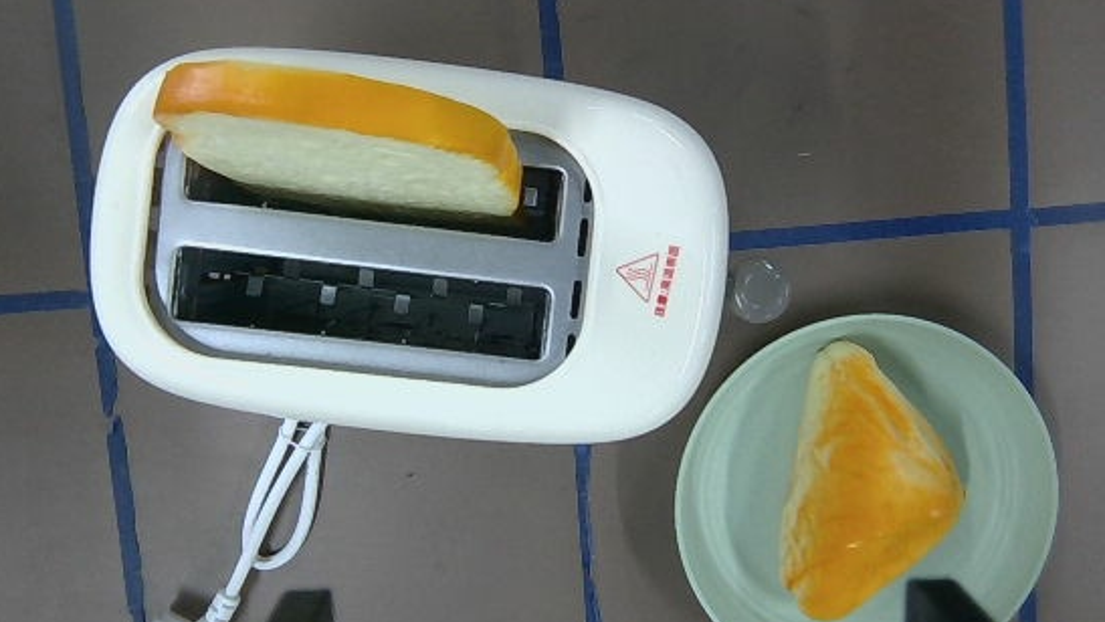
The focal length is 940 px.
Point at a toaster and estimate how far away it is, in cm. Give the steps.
Location: (554, 324)
Endpoints: (92, 209), (724, 284)
Apparent size = sqrt((724 - 92)^2 + (284 - 209)^2) = 636 px
Actual size: about 21.9 cm
Depth = focal length * actual size / apparent size = 940 * 21.9 / 636 = 32.4 cm
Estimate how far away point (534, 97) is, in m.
0.325
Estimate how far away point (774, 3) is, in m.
0.482
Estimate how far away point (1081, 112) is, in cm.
49.1
